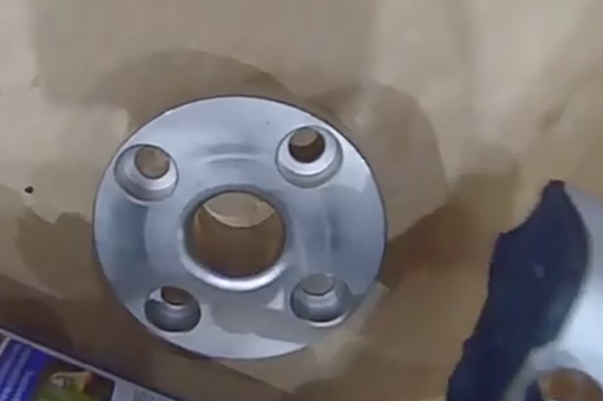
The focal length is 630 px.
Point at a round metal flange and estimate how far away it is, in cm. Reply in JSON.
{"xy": [236, 211], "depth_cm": 13.3}
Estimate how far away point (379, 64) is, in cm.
12.6
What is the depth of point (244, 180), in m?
0.11
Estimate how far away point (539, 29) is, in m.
0.12
